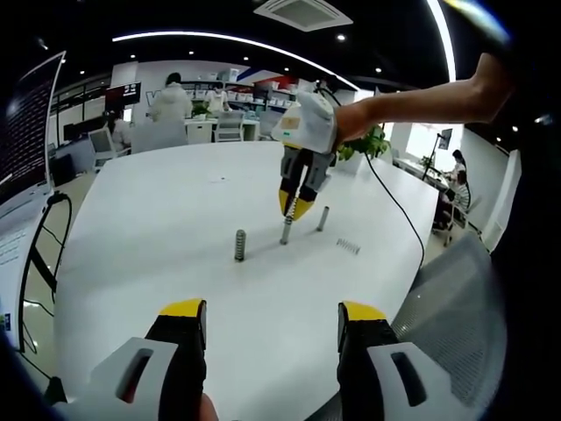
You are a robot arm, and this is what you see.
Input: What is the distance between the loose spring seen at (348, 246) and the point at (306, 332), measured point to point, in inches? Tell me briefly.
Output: They're about 8.8 in apart.
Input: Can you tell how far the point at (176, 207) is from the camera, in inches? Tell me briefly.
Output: It's about 16.0 in away.
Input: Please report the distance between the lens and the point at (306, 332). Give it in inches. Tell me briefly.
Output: Looks like 8.2 in.
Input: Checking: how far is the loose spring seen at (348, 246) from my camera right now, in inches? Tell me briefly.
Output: I'd say 14.8 in.
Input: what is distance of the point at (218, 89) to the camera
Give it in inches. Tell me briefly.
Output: The camera is 171.6 in from the point at (218, 89).
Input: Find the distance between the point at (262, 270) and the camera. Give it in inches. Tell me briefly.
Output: It's roughly 11.5 in from the lens.
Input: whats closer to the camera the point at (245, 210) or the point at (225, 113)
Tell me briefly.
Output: the point at (245, 210)
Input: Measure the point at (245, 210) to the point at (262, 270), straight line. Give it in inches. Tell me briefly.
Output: It comes to 7.5 in.
